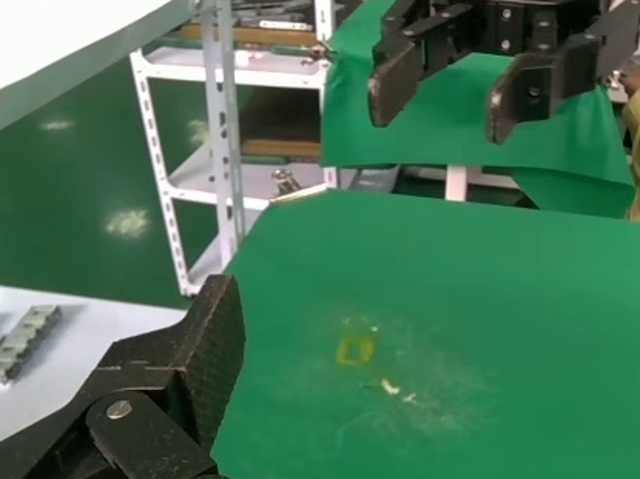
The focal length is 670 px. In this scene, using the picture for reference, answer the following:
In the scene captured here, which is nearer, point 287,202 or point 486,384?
point 486,384

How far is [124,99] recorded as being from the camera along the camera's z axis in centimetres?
338.2

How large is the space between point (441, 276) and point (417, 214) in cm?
12.1

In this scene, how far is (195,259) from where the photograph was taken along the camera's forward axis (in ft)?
7.097

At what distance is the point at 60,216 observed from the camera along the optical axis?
8.095ft

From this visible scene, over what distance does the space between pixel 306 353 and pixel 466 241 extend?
0.244 meters

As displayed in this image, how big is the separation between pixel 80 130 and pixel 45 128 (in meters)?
0.147

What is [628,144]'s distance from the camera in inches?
56.99

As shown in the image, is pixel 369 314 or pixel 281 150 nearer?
pixel 369 314

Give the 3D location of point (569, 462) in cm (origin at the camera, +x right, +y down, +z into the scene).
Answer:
(18.6, 16.7, 47.6)

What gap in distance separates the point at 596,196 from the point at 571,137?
0.474 feet

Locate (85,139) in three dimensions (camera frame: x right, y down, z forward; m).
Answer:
(-0.979, -0.425, 2.999)

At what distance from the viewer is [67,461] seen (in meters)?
0.108

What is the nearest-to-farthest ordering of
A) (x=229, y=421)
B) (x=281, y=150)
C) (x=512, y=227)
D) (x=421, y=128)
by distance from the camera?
(x=229, y=421), (x=512, y=227), (x=421, y=128), (x=281, y=150)

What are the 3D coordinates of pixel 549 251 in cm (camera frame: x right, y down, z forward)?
(25.2, 1.3, 70.9)

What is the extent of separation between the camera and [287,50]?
1635 mm

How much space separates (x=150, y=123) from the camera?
1.758m

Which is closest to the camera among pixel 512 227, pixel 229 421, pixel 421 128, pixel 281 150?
pixel 229 421

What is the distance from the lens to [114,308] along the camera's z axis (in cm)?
83.2

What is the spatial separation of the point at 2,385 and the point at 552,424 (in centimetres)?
55.4

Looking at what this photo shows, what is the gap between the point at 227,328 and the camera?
0.146 m

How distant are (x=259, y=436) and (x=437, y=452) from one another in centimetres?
13.4

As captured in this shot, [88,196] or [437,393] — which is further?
[88,196]
